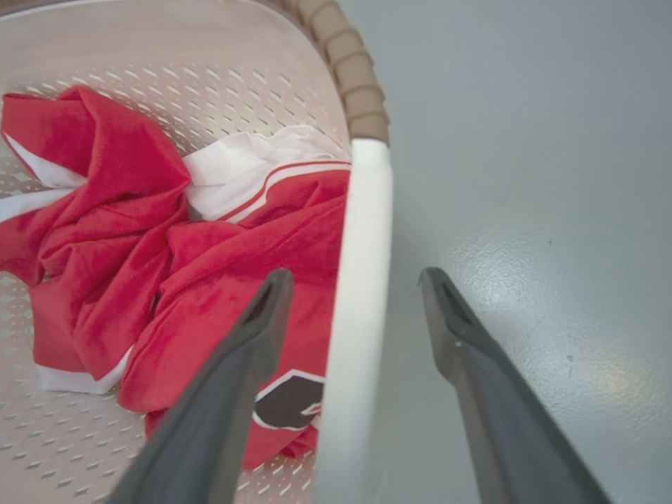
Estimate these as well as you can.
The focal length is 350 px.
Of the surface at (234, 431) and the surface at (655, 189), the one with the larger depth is the surface at (655, 189).
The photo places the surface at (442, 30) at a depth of twenty-two centimetres.
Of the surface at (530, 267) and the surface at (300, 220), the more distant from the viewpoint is the surface at (530, 267).
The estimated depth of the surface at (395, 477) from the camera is twenty-one centimetres.
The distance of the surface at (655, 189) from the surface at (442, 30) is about sixteen centimetres.
